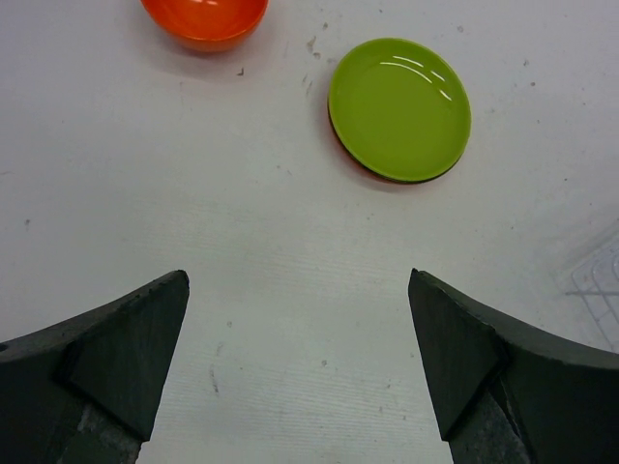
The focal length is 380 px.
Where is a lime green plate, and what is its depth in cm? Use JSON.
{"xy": [398, 101], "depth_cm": 39.1}
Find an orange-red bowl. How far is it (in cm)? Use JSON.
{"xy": [203, 24], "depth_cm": 36.3}
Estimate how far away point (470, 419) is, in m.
0.092
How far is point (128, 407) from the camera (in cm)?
10.1
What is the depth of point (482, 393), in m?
0.086
